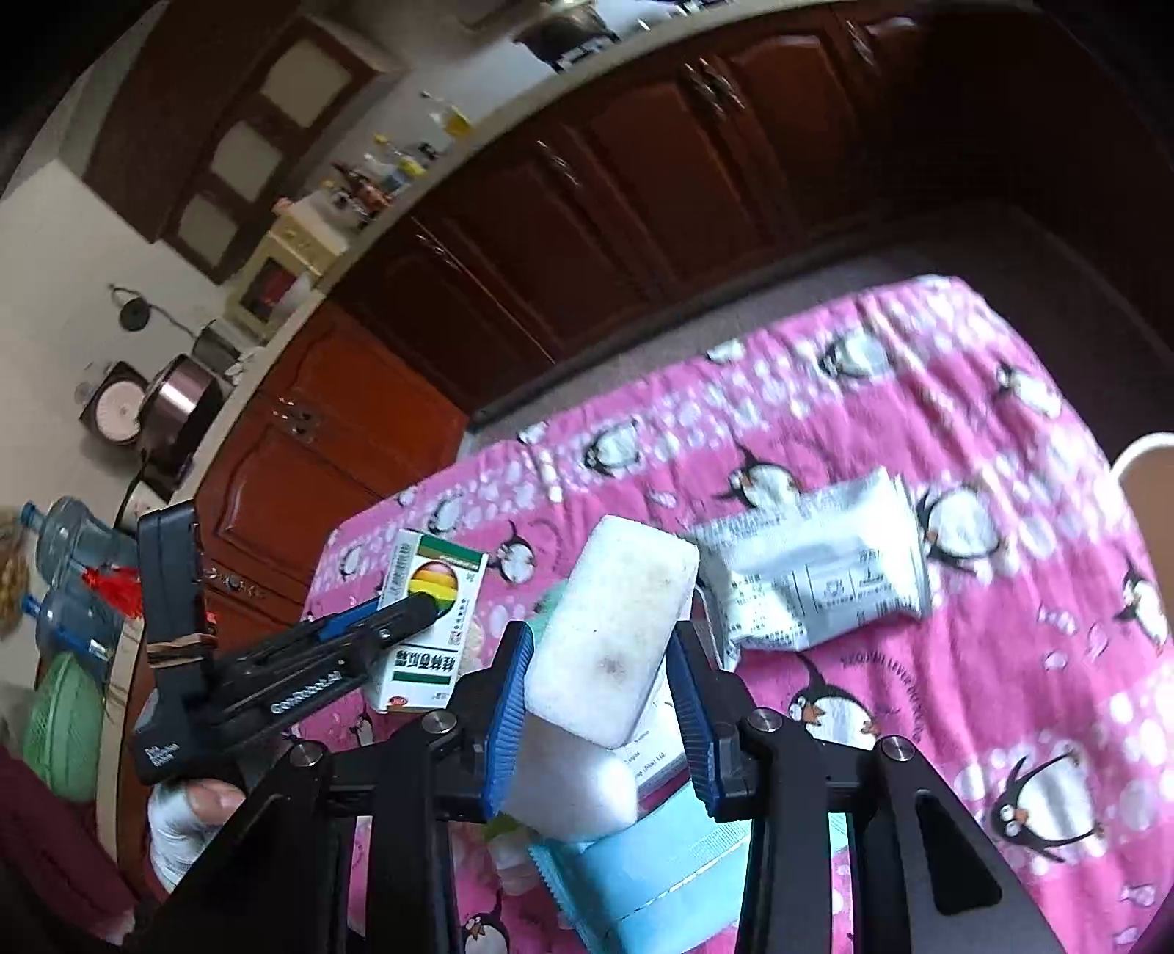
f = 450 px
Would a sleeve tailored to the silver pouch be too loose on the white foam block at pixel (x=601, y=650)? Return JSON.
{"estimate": "yes"}

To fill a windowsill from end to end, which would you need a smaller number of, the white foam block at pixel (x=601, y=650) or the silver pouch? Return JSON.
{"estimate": "the silver pouch"}

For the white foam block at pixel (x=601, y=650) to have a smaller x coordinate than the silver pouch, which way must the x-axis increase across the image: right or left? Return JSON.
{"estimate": "right"}

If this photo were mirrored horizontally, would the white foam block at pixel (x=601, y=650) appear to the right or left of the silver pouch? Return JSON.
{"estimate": "right"}

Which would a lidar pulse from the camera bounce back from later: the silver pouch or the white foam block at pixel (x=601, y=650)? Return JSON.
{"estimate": "the silver pouch"}

